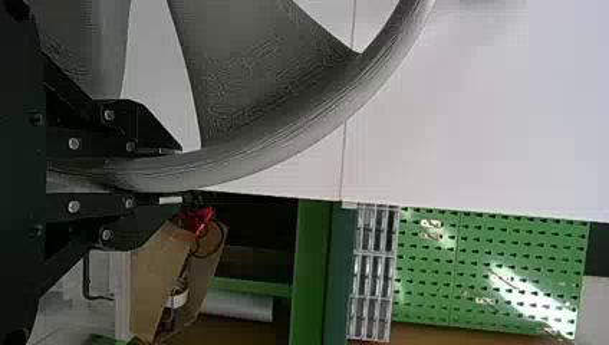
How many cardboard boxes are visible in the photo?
There is one cardboard box visible.
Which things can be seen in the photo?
A grey curved object with spokes, black gripper parts, a cardboard box, a green perforated panel and a white surface.
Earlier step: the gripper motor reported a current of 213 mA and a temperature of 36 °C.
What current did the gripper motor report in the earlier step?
The gripper motor reported a current of 213 mA.
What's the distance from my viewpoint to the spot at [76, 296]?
Its depth is about 76.0 centimeters.
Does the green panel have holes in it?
Yes, the green panel is perforated with many holes.
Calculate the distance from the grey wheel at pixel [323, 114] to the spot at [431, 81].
About 32.4 centimeters, straight-line.
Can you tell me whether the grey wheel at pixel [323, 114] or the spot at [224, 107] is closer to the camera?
The grey wheel at pixel [323, 114].
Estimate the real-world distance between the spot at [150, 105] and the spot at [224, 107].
My estimate is 33.4 centimeters.
